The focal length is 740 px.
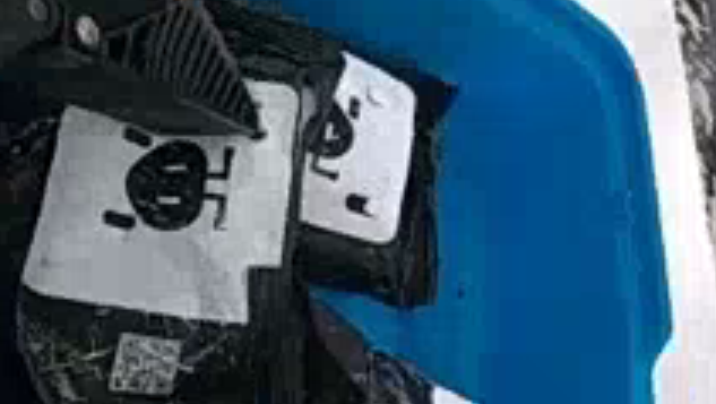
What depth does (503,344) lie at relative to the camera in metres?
0.267

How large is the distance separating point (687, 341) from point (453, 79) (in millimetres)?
207

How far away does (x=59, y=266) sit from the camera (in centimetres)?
17.3

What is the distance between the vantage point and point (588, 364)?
24.0 cm

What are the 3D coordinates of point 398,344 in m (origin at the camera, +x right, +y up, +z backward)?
(0.015, -0.051, -0.263)

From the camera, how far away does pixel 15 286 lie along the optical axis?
0.565ft

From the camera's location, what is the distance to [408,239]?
233 millimetres

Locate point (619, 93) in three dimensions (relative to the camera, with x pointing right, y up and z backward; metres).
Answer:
(0.098, 0.041, -0.269)

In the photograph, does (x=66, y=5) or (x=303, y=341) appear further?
(x=303, y=341)

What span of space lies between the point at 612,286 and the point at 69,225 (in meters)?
0.166

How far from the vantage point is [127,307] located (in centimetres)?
17.5

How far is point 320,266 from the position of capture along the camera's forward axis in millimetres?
219

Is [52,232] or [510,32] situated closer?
[52,232]

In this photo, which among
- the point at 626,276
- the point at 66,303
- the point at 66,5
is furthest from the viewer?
the point at 626,276

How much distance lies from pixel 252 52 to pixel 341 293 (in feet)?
0.287

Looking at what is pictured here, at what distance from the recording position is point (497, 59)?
0.268 metres

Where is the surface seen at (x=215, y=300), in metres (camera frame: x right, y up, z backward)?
(-0.033, -0.024, -0.182)

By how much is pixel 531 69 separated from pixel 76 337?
17.8cm

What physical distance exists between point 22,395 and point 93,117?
64mm

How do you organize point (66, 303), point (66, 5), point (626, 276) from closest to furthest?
point (66, 5), point (66, 303), point (626, 276)

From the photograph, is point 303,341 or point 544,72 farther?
point 544,72

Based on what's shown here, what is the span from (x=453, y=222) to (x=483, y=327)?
4.4 cm

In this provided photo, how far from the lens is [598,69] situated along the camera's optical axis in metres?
0.269
